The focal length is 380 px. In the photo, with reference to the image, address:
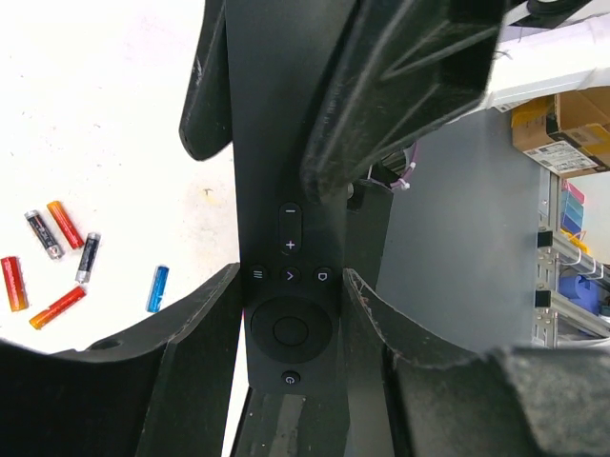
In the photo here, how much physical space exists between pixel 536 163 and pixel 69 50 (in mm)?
820

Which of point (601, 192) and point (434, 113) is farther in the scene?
point (601, 192)

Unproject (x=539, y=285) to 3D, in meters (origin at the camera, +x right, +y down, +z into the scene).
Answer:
(0.442, 0.098, 0.693)

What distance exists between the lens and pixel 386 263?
0.509 m

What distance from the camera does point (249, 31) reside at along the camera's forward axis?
10.9cm

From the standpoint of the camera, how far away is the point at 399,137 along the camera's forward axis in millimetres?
121

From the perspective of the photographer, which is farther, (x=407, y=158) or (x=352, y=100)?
(x=407, y=158)

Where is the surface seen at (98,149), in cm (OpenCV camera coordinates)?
(-18.9, -7.7, 34.3)

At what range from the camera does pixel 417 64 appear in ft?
0.355

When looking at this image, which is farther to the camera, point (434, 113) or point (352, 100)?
point (434, 113)

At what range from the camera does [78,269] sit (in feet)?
1.030

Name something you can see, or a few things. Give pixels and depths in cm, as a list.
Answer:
- remote control [286,143]: 12.1 cm

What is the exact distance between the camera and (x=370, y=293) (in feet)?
0.371

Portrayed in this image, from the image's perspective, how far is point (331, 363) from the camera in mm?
154

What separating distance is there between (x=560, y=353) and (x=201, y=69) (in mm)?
117

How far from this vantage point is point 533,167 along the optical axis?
29.87 inches

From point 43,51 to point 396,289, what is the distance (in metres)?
0.467

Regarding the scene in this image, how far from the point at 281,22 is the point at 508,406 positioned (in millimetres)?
109
